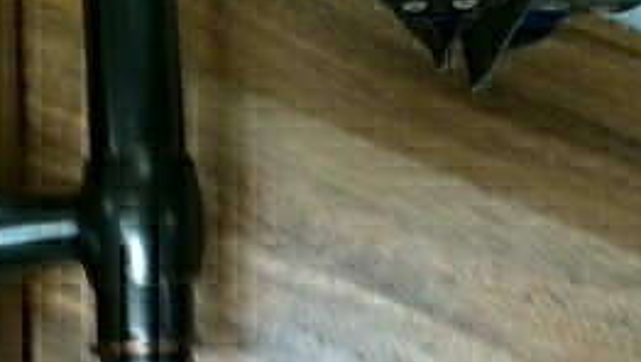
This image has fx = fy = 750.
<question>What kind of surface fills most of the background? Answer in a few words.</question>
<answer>A brown wood-grain surface</answer>
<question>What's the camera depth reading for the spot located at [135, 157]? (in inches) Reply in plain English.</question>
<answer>It's 6.5 inches away.</answer>
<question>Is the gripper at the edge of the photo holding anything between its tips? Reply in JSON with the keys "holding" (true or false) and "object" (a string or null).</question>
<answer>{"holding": false, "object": null}</answer>
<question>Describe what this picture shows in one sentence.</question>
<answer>A blurry close-up shows a shiny black tubular fixture with a side branch on the left, in front of a brown wood-grain surface, with dark pointed gripper tips at the top right.</answer>
